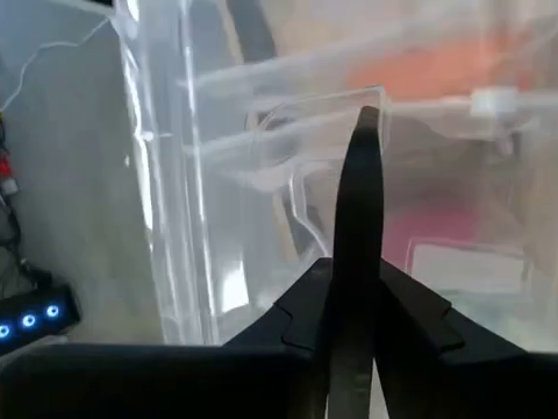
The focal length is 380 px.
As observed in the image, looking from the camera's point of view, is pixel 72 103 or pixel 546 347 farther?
pixel 72 103

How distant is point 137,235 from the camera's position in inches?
67.43

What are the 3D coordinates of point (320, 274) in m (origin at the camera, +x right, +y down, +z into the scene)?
(0.010, 0.016, 0.092)

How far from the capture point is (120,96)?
1.619m

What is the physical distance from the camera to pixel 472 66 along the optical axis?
0.237 metres

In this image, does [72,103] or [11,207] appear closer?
[72,103]

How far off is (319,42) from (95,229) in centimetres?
186.9

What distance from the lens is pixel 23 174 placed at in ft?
7.356

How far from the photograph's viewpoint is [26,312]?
2002 mm

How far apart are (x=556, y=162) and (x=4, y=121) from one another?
2.719 metres

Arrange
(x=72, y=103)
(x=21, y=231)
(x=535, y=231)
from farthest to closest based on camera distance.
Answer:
1. (x=21, y=231)
2. (x=72, y=103)
3. (x=535, y=231)

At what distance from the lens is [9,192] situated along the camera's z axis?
2.379 meters

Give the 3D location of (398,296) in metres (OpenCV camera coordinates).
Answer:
(0.025, 0.018, 0.078)

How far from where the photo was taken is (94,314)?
207.2 cm

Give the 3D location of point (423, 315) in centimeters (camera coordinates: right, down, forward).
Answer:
(2.7, 2.0, 6.7)

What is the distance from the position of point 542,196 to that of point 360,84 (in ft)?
0.489

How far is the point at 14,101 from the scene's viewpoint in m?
2.153

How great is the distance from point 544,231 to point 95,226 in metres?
1.980

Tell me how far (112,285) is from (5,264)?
103.4 centimetres

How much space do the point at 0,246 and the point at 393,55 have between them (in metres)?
2.885

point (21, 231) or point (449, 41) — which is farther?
point (21, 231)

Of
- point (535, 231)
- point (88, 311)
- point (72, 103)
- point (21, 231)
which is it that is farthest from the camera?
point (21, 231)

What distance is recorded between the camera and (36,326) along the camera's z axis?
6.611 feet
